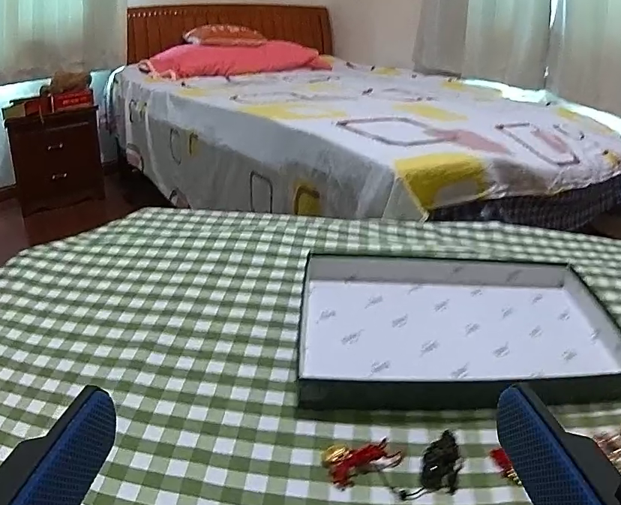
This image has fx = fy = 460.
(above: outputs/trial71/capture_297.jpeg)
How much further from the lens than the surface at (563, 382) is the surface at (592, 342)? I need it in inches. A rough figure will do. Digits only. 4
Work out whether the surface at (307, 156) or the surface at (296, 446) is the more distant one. surface at (307, 156)
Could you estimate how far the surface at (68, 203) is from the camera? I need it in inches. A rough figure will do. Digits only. 79
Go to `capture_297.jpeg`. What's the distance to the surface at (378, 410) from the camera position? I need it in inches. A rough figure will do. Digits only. 14
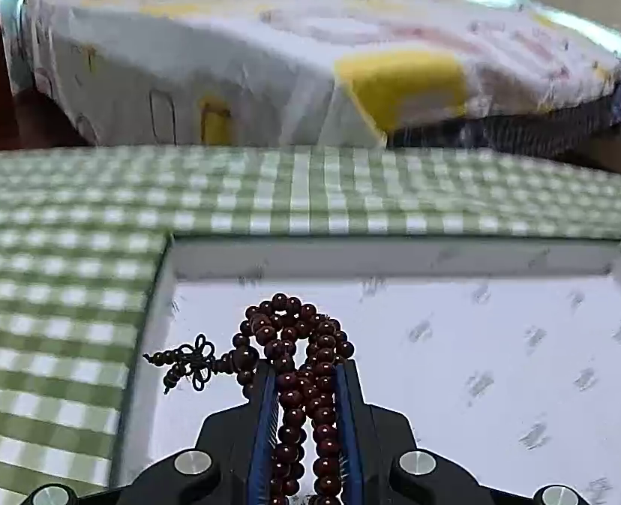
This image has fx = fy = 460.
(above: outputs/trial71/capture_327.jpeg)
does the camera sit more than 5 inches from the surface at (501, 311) yes
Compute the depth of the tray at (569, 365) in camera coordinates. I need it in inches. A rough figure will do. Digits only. 9
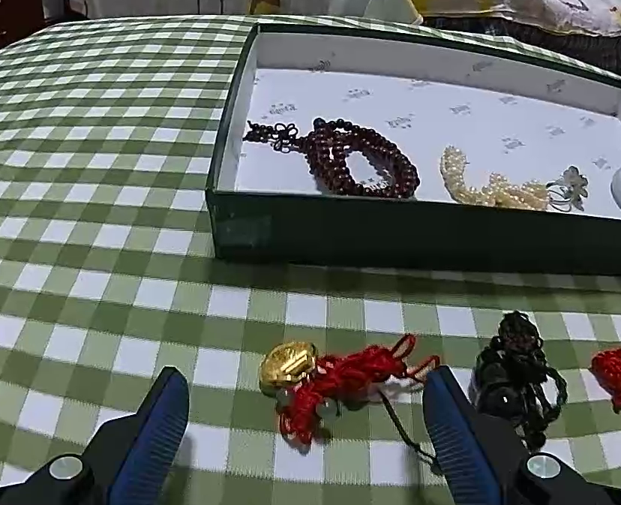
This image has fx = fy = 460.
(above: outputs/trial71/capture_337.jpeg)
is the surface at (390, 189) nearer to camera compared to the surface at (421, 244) no
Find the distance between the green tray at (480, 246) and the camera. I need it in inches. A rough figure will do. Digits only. 7
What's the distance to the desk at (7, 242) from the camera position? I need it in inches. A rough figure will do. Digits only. 7
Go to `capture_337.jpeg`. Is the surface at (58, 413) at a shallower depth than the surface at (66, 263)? yes
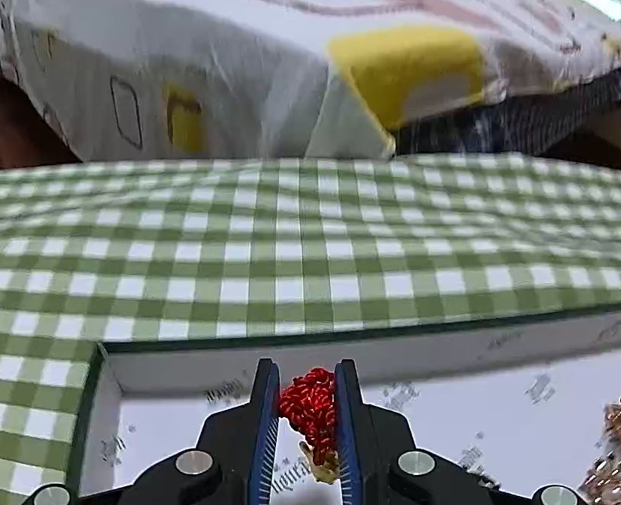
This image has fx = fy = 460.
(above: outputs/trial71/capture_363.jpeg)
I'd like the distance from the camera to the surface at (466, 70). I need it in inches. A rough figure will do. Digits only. 17
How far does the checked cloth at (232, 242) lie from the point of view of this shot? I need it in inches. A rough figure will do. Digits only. 10
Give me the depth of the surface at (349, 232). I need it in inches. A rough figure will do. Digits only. 11
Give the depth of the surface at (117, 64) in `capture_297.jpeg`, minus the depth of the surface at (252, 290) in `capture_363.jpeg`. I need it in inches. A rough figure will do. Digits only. 74
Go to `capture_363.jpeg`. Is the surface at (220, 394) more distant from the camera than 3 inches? yes
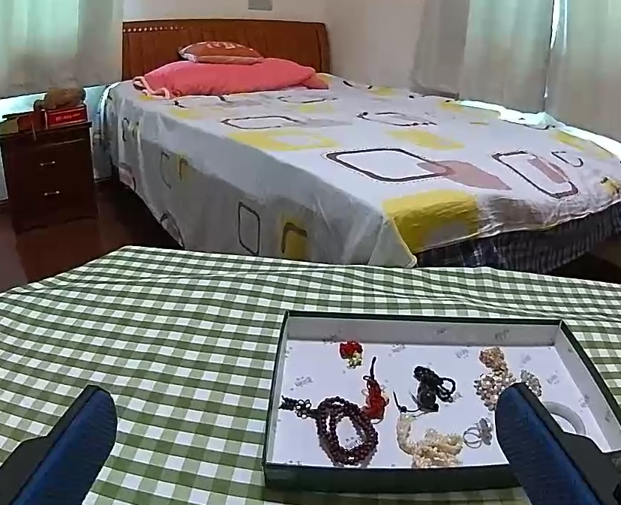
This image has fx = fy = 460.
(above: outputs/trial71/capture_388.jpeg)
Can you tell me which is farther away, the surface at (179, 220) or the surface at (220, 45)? surface at (220, 45)
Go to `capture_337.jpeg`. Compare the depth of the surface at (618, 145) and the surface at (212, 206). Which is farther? surface at (618, 145)
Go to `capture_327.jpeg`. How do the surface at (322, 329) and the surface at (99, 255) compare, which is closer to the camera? surface at (322, 329)
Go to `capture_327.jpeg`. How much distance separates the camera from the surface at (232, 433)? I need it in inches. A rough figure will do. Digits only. 3
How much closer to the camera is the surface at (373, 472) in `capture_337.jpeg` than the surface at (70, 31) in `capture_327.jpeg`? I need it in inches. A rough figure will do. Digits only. 37
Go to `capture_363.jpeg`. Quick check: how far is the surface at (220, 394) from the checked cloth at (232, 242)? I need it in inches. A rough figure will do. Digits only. 4
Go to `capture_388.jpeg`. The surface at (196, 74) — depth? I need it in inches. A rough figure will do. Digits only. 81
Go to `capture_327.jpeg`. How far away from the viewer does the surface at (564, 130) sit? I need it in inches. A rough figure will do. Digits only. 36
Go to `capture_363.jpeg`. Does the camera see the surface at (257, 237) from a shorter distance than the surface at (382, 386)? no
